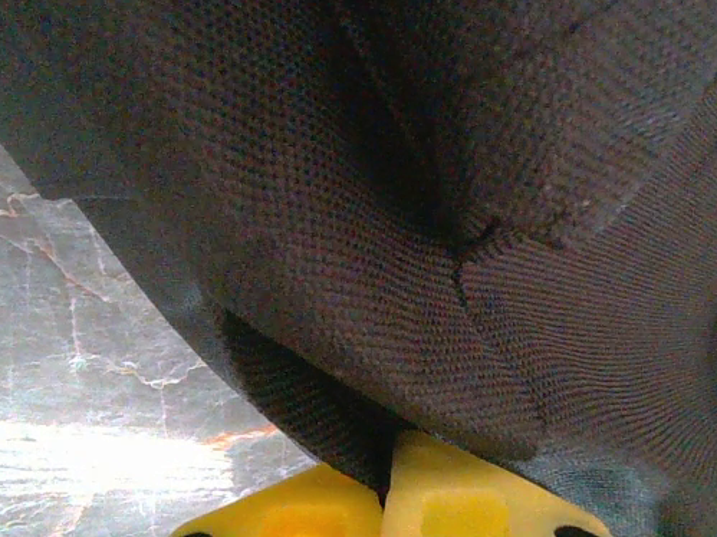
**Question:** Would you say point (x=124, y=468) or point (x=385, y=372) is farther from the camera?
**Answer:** The farther one is point (x=124, y=468).

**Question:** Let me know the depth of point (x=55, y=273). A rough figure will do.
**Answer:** Roughly 16 centimeters.

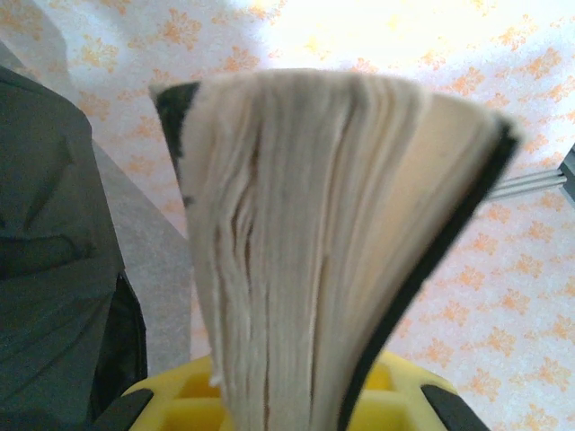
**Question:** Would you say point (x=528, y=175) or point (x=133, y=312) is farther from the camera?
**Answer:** The farther one is point (x=528, y=175).

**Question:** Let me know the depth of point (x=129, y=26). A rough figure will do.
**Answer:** Roughly 47 centimeters.

